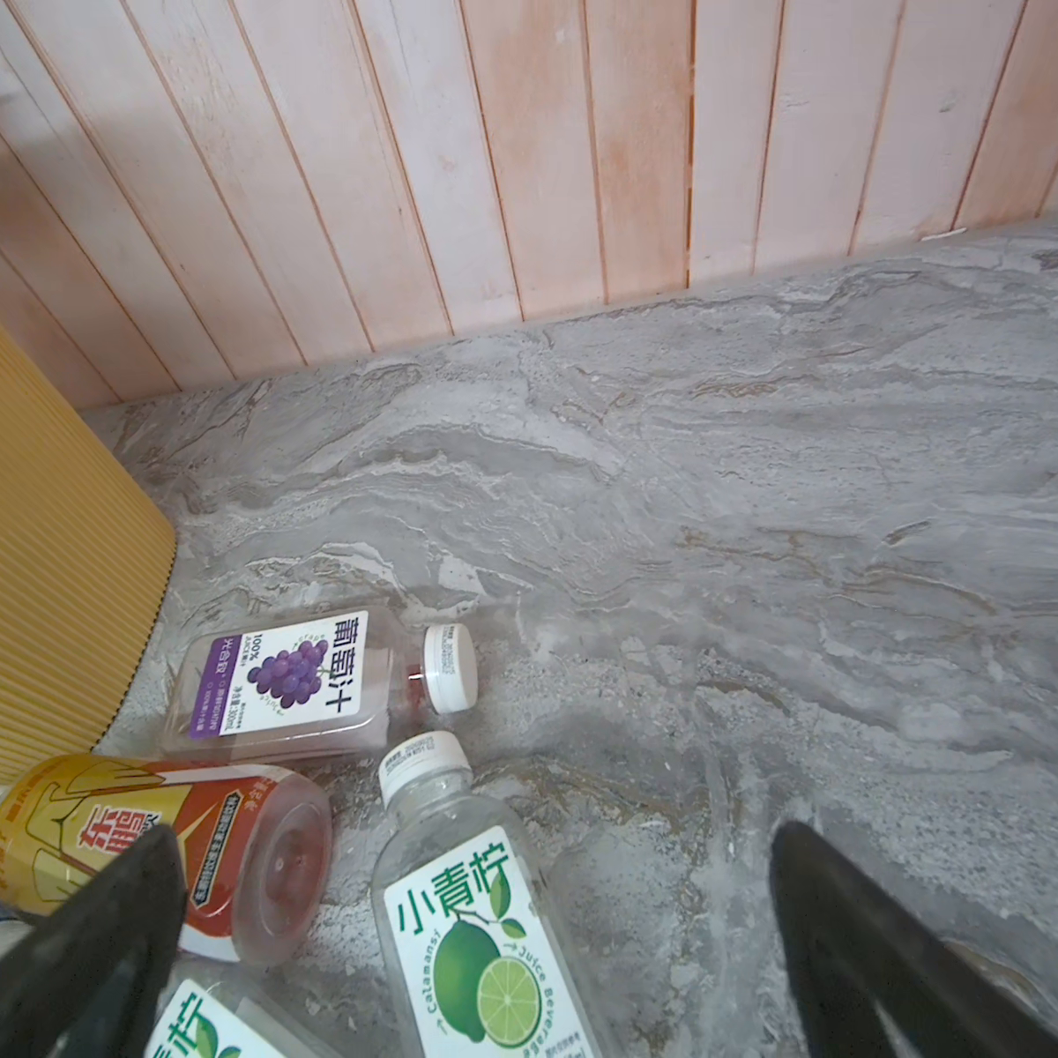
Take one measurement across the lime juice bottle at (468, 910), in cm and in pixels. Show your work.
Physical size ≈ 6.3 cm
Edge pixels: (381, 941), (544, 884)
Size in pixels = √((544 − 381)² + (941 − 884)²) = 173 px
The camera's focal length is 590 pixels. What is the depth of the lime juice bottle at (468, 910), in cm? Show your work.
Depth = focal length × physical size ÷ size in pixels = 590 × 6.3 ÷ 173 = 21.5 cm
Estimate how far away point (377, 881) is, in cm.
23.1
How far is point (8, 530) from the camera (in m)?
0.30
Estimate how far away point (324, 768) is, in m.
0.31
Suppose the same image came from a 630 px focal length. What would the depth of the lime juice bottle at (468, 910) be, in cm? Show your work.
Depth = focal length × physical size ÷ size in pixels = 630 × 6.3 ÷ 173 = 22.9 cm
